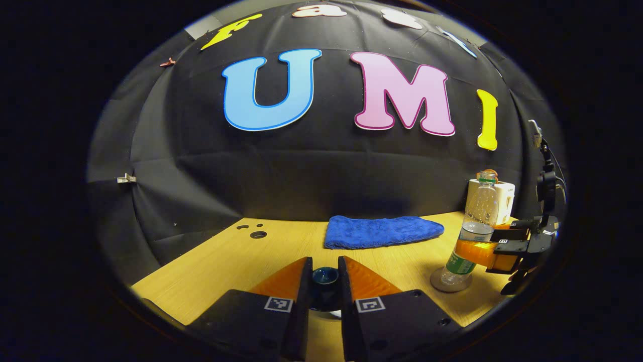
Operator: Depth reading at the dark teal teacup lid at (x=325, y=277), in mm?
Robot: 115 millimetres from the camera.
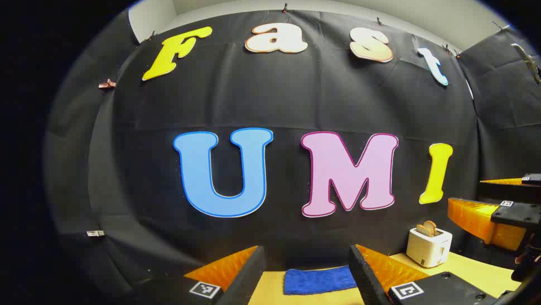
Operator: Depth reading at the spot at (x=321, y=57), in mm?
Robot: 552 millimetres from the camera.
